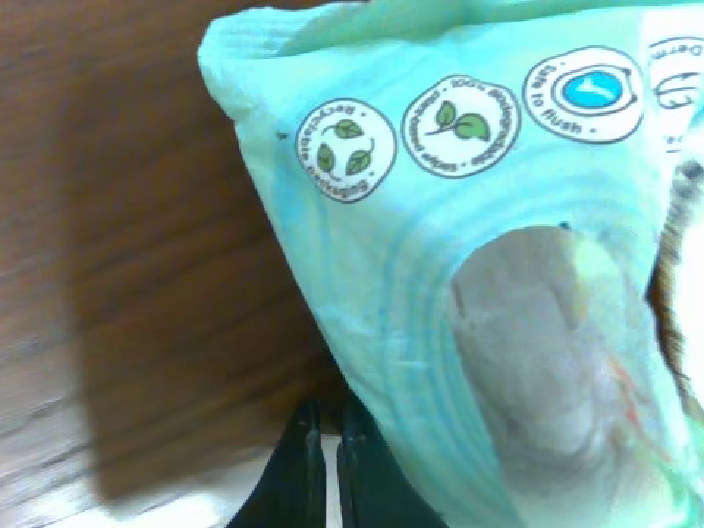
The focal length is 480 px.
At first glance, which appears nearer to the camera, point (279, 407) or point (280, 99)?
point (280, 99)

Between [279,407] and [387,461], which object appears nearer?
[387,461]

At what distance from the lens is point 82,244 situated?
0.080 metres

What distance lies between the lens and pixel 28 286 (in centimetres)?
7.9

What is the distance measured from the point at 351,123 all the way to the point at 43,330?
0.065 m

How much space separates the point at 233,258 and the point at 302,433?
34 millimetres

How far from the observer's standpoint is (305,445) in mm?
71

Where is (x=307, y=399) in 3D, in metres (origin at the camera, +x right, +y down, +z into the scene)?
(-0.008, 0.025, 0.088)

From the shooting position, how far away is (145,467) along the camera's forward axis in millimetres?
89

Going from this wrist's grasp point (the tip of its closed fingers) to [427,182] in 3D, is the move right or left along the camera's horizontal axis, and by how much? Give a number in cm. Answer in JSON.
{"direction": "right", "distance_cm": 1.8}

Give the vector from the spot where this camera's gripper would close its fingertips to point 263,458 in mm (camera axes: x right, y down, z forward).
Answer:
(-10, 5, 1)

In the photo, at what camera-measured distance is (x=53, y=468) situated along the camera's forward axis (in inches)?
3.31

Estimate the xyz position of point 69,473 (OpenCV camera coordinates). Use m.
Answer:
(-0.053, 0.039, 0.085)

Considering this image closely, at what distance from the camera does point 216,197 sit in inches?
3.36

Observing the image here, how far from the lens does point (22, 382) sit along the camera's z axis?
3.17 inches

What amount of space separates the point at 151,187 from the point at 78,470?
2.16 inches

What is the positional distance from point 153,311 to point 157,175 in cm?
2.5

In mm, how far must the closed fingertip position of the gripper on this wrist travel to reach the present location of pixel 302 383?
11

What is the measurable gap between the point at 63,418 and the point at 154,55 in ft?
0.221

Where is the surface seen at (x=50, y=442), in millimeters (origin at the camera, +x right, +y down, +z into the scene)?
(-56, 33, 83)

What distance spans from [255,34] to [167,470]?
8.1 cm

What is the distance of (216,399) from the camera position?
0.091m

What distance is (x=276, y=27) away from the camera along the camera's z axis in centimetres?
7.5
